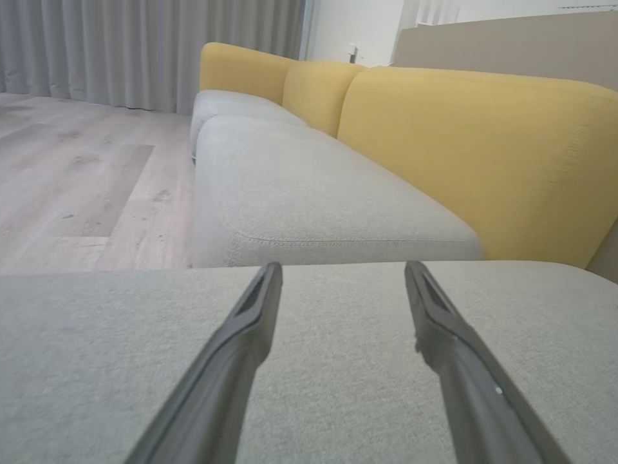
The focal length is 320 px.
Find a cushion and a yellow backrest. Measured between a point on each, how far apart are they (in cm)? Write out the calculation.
Cushion: pixel (302, 205), depth: about 55.2 cm
Yellow backrest: pixel (519, 147), depth: about 65.9 cm
Gap in the image plane: about 46.6 cm
Depth gap = 65.9 - 55.2 = 10.7 cm
Straight-line distance = sqrt(gap in the image plane^2 + depth gap^2) = sqrt(46.6^2 + 10.7^2) = 47.8 cm
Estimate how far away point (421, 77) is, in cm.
100.6
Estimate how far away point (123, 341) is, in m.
0.203
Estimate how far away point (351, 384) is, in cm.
20.4
